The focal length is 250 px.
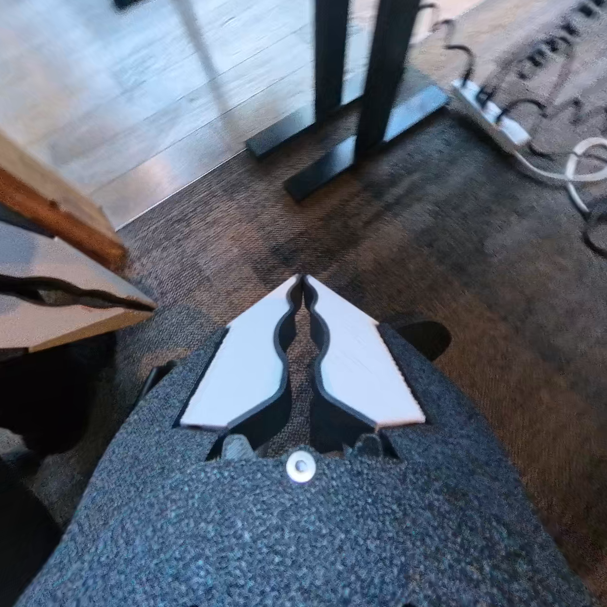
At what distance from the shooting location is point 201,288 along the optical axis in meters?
0.661

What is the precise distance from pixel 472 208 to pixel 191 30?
1191 millimetres

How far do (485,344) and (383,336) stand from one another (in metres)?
0.619

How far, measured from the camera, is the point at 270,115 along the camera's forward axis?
0.804m

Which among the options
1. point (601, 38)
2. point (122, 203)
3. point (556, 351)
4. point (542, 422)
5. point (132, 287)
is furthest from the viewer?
point (601, 38)

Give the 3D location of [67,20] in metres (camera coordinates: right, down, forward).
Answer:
(-0.950, -1.139, 1.026)

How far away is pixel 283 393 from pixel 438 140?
3.025 feet

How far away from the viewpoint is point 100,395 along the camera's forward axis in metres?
0.603

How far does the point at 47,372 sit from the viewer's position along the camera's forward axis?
46.1cm

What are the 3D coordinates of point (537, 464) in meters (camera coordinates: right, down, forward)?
(0.462, 0.318, 0.502)

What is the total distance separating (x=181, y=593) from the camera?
0.037m

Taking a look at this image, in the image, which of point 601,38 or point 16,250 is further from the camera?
point 601,38

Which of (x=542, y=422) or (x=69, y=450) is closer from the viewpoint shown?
(x=542, y=422)

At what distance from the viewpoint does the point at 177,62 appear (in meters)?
0.907

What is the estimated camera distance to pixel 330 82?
2.276ft

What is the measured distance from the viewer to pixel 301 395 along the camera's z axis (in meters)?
0.572

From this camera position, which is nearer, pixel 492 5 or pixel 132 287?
pixel 132 287

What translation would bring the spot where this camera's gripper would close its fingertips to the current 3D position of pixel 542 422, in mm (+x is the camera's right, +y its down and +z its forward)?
(491, 257, 369)

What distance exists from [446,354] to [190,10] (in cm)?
151.7

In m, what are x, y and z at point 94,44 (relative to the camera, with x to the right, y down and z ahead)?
(-0.798, -0.988, 0.971)

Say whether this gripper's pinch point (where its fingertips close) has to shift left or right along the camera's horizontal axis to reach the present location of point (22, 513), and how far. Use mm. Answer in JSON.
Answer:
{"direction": "left", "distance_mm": 229}

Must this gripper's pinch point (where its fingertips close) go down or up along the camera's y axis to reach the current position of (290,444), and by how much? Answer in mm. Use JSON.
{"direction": "down", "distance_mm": 316}

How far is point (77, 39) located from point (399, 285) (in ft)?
4.994

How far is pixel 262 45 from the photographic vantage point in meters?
0.899

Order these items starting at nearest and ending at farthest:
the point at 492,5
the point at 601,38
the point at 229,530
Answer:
the point at 229,530, the point at 601,38, the point at 492,5

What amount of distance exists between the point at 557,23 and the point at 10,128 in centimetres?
185.7

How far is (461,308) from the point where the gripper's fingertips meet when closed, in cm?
58.4
